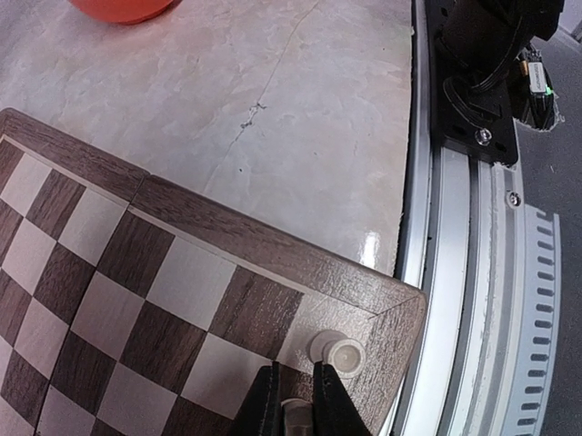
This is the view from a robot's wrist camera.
I need to line up with the orange-red bowl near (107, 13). How far sideways (millimetres)?
136 left

wrist cam: the orange-red bowl above or below the jaws' center line, how far
[millimetres]
146 up

What advance is still needed to bring the fingertips level with the orange-red bowl (millimetres)?
163

